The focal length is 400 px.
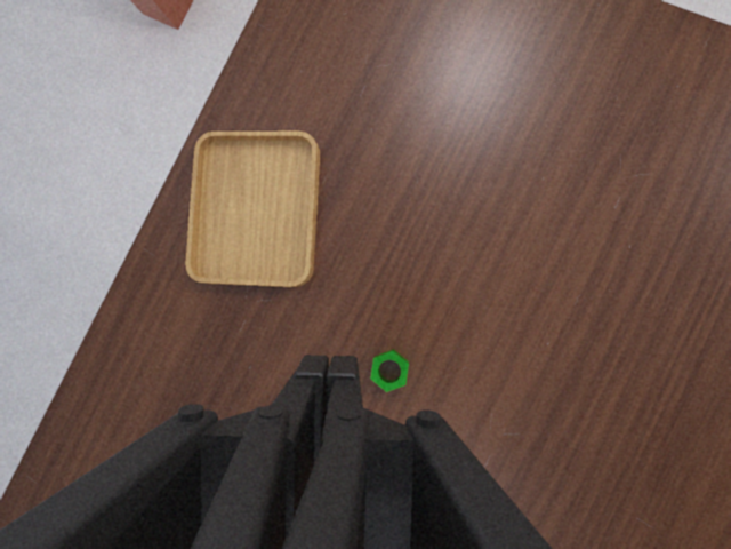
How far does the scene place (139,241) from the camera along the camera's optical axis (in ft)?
1.376

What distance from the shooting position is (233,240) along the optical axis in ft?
1.326

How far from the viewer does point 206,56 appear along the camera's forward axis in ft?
4.828

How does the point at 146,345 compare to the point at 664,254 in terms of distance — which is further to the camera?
the point at 146,345

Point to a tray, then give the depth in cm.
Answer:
(254, 208), 40.4 cm

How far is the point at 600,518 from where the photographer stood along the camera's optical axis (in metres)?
0.350

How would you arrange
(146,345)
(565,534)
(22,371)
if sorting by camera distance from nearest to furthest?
(565,534)
(146,345)
(22,371)

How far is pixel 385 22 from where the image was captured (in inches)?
15.94

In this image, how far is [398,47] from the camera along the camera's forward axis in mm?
401

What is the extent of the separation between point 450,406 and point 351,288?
0.142 m

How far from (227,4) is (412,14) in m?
1.409

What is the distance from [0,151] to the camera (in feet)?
5.071

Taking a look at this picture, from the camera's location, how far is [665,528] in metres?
0.343

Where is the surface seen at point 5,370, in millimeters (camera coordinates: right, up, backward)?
(-1316, -348, -1477)

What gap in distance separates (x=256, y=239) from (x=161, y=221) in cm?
10.6

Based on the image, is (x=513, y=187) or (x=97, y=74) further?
(x=97, y=74)

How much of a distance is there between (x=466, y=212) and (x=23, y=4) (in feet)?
6.950

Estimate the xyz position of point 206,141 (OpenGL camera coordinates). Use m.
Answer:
(-0.161, 0.134, -0.408)

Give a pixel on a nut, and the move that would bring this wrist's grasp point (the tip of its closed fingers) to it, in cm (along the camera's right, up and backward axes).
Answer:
(384, 381), offset (2.8, -6.0, -24.4)
